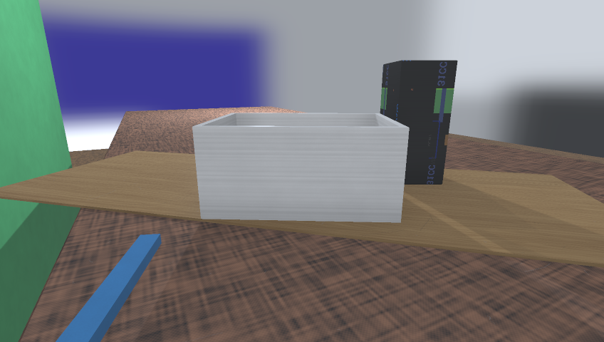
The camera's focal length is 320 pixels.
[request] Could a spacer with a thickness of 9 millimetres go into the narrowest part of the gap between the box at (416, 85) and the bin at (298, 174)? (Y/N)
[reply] Y
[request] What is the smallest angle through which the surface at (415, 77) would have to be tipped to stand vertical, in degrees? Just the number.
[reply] 0
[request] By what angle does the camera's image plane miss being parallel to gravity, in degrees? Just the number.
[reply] 16
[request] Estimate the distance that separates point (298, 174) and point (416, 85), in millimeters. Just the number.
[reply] 181
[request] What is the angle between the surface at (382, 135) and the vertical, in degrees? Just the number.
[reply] 0
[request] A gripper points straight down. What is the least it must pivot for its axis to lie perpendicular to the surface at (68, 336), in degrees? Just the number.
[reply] 0
